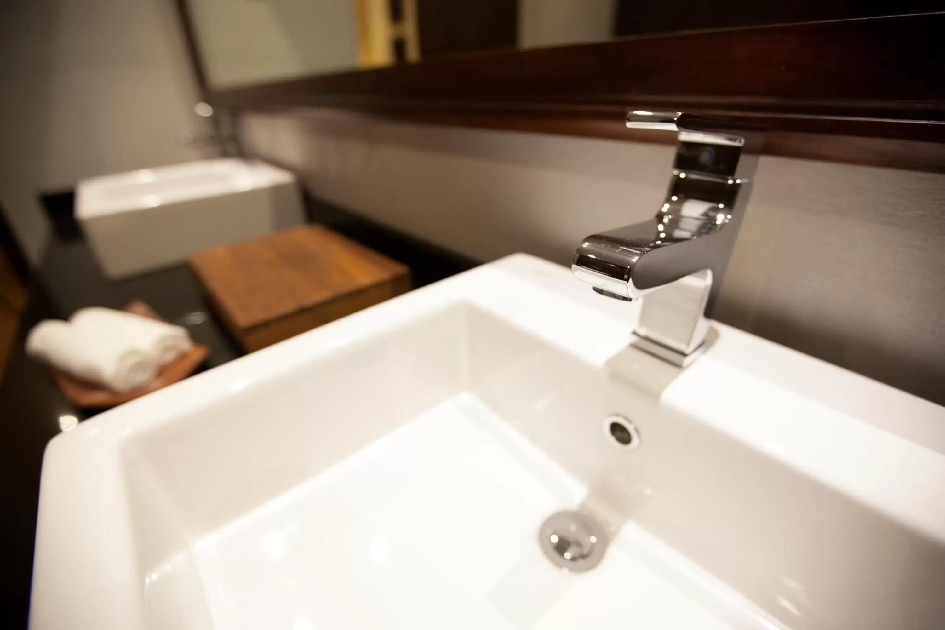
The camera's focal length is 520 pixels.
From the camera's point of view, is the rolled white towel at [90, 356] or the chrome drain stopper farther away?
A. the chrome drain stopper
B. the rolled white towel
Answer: B.
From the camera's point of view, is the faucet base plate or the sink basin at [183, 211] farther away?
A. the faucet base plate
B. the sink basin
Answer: B.
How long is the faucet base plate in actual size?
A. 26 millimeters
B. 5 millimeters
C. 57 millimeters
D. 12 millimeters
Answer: C.
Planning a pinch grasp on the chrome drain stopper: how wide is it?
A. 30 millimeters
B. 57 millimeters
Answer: B.
